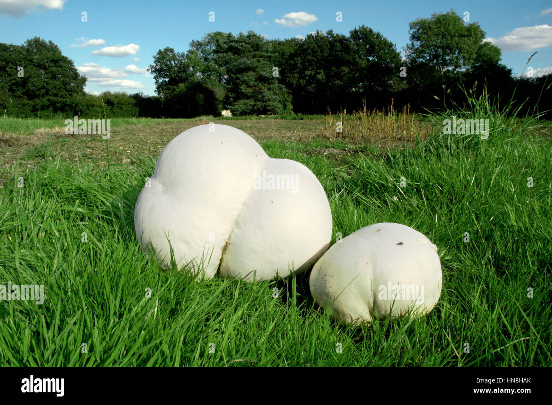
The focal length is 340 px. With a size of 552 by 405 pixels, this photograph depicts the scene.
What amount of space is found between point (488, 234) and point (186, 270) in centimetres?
241

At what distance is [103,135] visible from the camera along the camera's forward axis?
7.96 m

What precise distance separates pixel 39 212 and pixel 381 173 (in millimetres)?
3265

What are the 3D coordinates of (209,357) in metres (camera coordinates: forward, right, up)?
(1.55, -0.30, -0.71)

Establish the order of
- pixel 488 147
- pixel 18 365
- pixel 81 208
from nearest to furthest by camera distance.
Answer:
pixel 18 365, pixel 81 208, pixel 488 147

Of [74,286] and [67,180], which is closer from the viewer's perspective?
[74,286]

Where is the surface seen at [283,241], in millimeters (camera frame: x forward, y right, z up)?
(2094, 46, -242)

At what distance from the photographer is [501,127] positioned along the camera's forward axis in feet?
13.9

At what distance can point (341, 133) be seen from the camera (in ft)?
29.1

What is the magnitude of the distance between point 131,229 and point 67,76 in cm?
4314

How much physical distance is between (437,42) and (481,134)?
37.6 metres

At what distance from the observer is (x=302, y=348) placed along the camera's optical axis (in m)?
1.66

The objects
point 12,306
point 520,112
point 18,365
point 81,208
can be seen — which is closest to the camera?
point 18,365

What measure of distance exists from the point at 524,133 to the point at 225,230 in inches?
184

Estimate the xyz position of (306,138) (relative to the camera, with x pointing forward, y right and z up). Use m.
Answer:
(8.60, 0.78, 1.63)

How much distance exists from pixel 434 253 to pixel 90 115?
33.6 m

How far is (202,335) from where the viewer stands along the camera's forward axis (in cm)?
166

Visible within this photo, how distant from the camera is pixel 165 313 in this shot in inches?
68.7

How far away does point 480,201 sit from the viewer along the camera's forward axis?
10.2ft

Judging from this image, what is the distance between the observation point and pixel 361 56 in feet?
117

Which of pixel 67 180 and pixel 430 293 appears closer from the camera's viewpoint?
pixel 430 293

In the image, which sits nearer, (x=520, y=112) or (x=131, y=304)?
(x=131, y=304)

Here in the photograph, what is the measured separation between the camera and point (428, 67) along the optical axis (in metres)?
35.3
